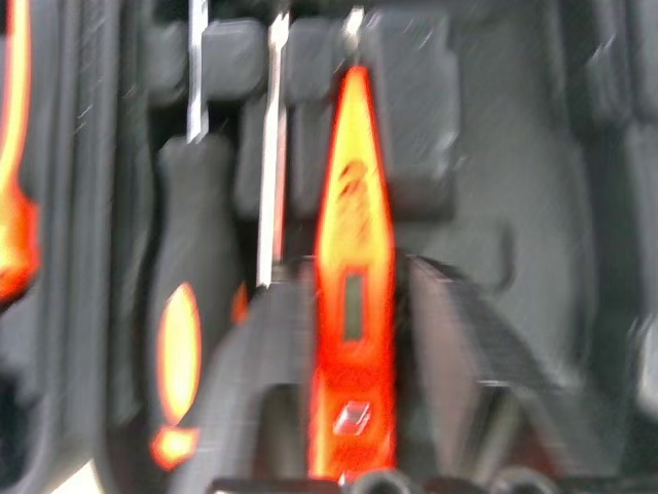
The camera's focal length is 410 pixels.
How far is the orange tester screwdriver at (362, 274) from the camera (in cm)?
10.1
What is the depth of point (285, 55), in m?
0.103
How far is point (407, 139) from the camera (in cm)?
9.4
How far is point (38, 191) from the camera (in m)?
0.102
